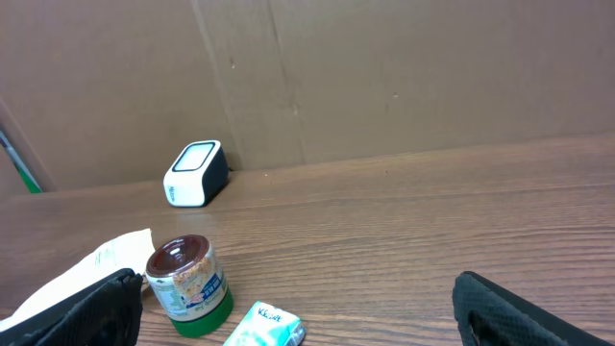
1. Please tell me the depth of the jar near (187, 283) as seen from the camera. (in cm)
29.1 centimeters
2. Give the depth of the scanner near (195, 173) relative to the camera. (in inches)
22.5 inches
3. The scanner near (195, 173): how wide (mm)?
117 millimeters
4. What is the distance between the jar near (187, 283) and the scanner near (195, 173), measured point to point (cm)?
31.1 centimeters
